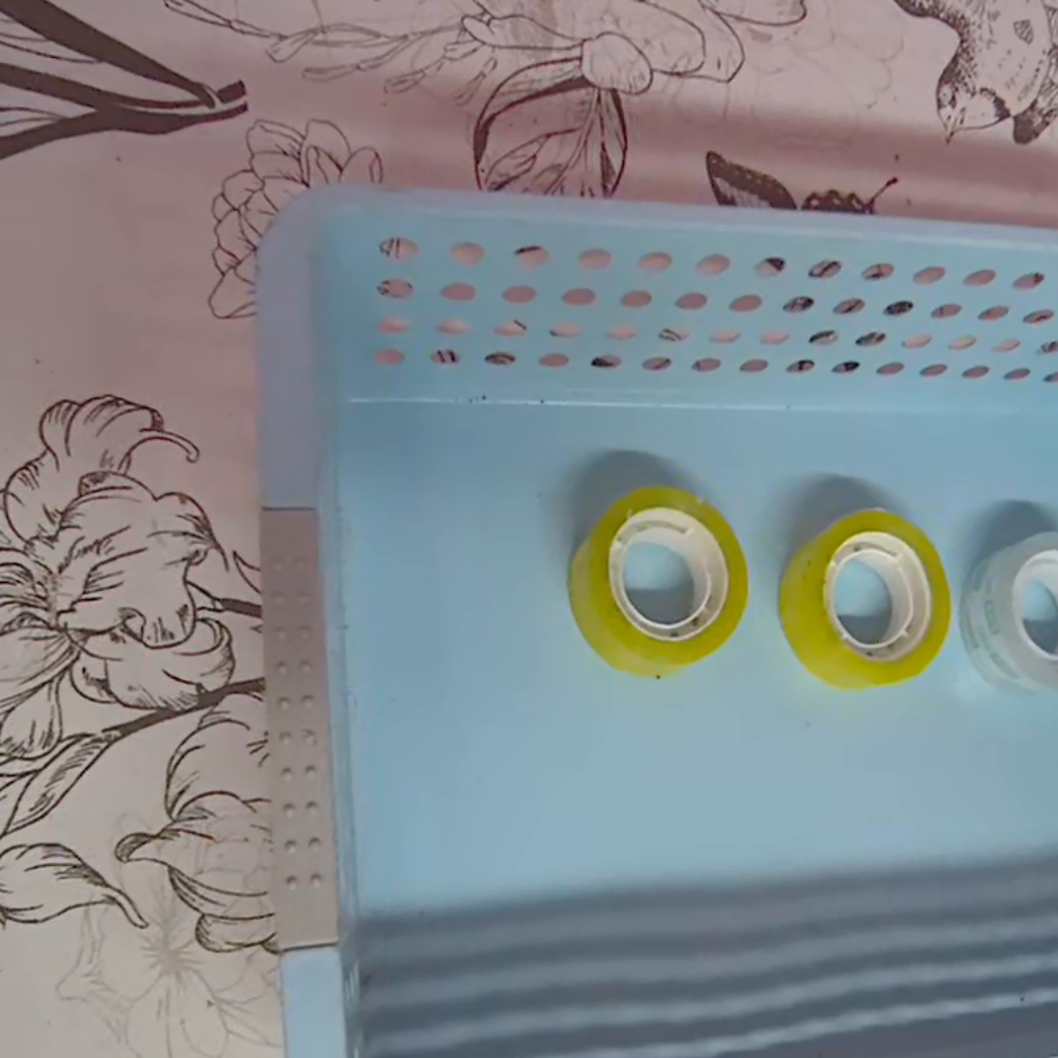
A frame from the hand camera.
Would shoving the yellow roll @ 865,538 rightward bring it closer to the middle of the picture?
No.

Tapping the yellow roll on its right edge sends it which way, away from the centre or toward the centre of the image?
Toward the centre.

A puck slides from the light blue plastic basket @ 749,958 horizontally toward the left border of the image. Will it go over the image's central vertical line?
Yes.

Which half of a non-mirrored copy of this photo contains the part of the light blue plastic basket @ 749,958, right or left?
Right.

